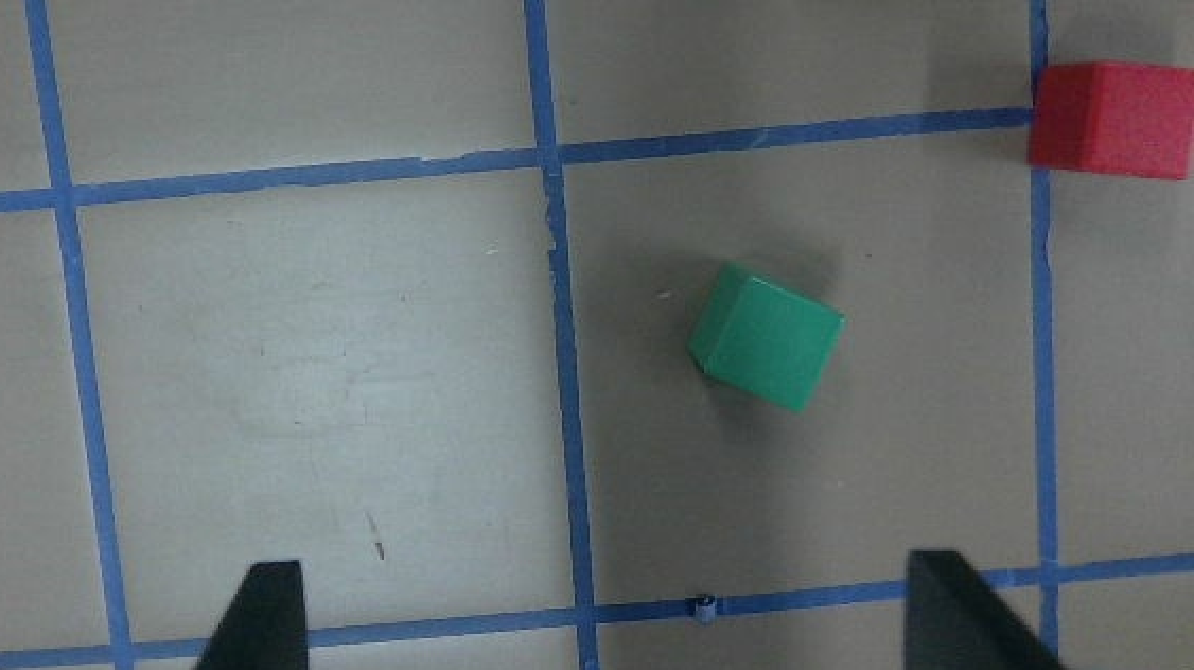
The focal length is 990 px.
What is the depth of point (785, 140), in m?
0.484
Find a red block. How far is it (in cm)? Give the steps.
Location: (1105, 115)
Opposite edges: (1108, 173), (1119, 61)
Size in pixels = sqrt((1119 - 1108)**2 + (173 - 61)**2) = 113 px
Real size ~ 4.9 cm
Distance from the camera = focal length * real size / size in pixels = 990 * 4.9 / 113 = 42.9 cm
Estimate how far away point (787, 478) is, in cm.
50.8
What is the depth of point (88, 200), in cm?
48.3
